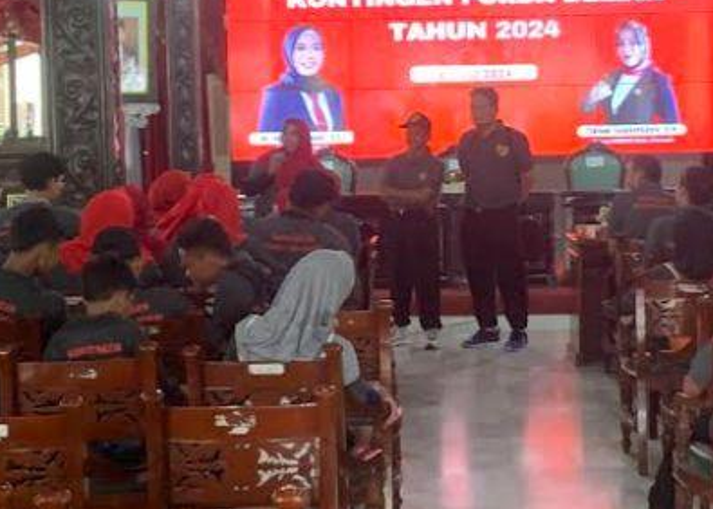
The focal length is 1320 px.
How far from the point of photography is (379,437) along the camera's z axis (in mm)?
3541

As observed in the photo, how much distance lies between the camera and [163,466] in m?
2.62

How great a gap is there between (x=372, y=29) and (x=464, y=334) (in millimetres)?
4179

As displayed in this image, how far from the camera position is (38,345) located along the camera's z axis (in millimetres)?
3941

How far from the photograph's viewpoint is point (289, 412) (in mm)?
2585

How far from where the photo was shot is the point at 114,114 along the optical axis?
21.1ft

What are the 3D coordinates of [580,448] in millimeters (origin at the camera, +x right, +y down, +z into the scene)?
(887, 769, 5210)

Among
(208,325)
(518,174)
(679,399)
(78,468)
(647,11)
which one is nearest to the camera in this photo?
(78,468)

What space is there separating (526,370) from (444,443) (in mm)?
1521

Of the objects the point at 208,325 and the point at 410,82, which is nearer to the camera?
the point at 208,325

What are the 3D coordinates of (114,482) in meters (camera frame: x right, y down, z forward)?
(-0.59, 0.56, 3.28)

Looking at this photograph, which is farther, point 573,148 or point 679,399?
point 573,148

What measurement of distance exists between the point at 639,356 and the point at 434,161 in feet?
11.3

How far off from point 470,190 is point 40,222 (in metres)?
3.61

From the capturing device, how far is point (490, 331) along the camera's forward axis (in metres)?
7.57

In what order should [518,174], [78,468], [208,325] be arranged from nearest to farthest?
[78,468] < [208,325] < [518,174]

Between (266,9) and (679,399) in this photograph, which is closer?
(679,399)

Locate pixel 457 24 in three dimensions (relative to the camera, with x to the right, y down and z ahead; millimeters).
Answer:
(876, -1997, 11330)

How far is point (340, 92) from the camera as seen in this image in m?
11.4

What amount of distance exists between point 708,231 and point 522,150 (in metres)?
2.38

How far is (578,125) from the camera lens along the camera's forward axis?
11.3 metres

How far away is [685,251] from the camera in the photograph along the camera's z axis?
496 centimetres

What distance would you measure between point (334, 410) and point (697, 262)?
2.60m
